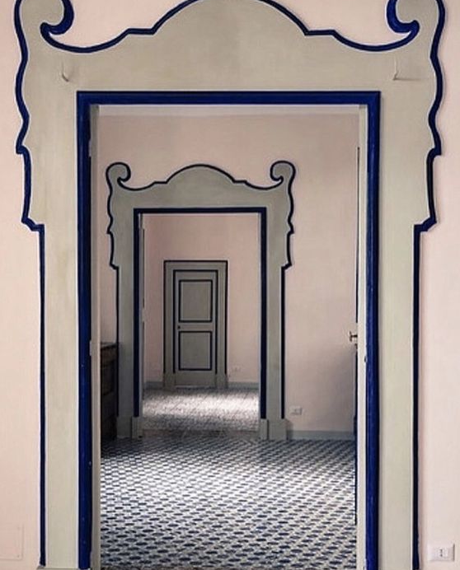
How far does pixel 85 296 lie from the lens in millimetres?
4437

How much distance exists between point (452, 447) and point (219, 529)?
84.0 inches

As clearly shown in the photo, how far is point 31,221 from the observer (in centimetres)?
441

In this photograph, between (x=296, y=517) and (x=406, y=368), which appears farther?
(x=296, y=517)

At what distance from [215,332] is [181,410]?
3035 millimetres

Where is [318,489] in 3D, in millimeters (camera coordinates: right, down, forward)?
(666, 1540, 7350)

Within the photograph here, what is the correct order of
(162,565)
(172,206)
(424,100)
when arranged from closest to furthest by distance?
(424,100), (162,565), (172,206)

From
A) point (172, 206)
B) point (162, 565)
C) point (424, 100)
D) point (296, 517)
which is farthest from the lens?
point (172, 206)

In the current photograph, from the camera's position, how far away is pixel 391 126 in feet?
14.3

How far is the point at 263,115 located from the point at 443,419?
5.41 meters

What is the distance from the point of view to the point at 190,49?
14.3 ft

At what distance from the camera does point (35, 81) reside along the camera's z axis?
4.38m

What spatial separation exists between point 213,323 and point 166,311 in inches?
28.9

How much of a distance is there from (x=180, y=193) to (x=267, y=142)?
0.97 m

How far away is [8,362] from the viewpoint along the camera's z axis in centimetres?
448

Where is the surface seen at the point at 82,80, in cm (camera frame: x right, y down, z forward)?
(-66, -92, 438)

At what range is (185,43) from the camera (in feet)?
14.3

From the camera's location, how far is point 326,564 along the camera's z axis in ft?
17.6

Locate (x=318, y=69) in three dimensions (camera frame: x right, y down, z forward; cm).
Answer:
(39, -96, 435)

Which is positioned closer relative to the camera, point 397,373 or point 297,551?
point 397,373

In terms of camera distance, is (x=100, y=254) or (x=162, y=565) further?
(x=100, y=254)

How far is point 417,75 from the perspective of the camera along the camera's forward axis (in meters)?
4.36

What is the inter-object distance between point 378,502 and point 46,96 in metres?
2.37
